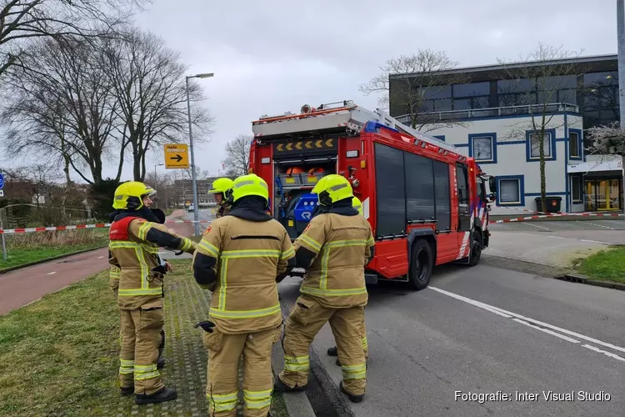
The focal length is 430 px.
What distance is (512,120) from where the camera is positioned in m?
29.9

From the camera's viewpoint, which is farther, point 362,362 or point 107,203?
point 107,203

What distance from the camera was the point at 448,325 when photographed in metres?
5.72

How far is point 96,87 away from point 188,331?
98.3ft

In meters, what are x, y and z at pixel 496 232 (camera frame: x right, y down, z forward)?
(8.67, 1.12, 20.20)

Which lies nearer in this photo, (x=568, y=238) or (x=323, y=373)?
(x=323, y=373)

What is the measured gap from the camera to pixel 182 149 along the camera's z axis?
17.6 meters

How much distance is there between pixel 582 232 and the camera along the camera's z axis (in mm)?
18469

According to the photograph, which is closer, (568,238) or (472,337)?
(472,337)

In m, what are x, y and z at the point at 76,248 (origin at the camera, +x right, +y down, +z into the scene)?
(-9.68, 1.62, 17.55)

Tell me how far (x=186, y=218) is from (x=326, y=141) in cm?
5063

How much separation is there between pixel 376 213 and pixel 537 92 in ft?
103

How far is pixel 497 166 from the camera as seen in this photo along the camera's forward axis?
99.3 feet

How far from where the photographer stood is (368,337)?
5246 millimetres

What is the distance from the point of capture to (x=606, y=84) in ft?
106

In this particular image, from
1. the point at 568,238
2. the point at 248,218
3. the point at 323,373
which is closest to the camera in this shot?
the point at 248,218

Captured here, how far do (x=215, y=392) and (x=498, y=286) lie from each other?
6827 mm

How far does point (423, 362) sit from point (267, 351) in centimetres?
215

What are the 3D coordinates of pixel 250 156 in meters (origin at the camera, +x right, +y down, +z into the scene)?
(-1.08, -0.90, 7.43)

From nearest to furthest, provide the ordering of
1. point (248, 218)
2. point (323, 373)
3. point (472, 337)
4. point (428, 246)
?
point (248, 218)
point (323, 373)
point (472, 337)
point (428, 246)

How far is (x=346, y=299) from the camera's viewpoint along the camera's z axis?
3596 millimetres

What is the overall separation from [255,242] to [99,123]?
111ft

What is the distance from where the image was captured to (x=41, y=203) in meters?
18.4
